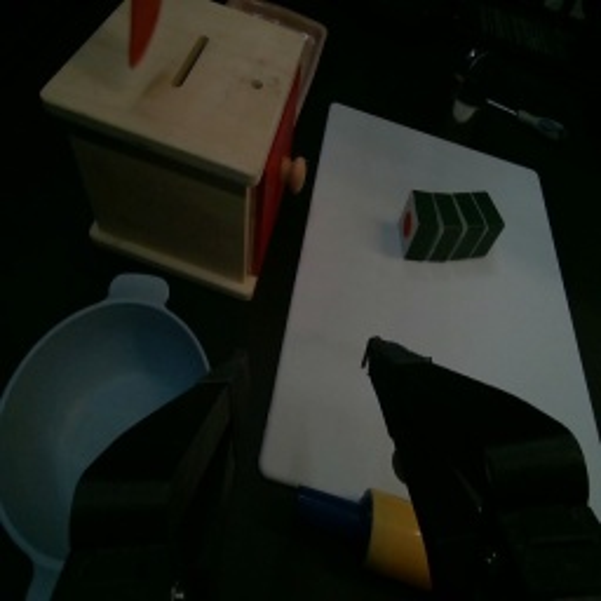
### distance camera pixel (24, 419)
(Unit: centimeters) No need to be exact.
23

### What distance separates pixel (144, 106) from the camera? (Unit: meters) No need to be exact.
0.26

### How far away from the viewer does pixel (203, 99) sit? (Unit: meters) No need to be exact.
0.27

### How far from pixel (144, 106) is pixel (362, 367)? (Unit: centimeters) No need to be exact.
23

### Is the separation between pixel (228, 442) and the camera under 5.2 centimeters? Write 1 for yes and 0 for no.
0

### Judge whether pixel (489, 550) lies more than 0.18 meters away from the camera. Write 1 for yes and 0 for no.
0

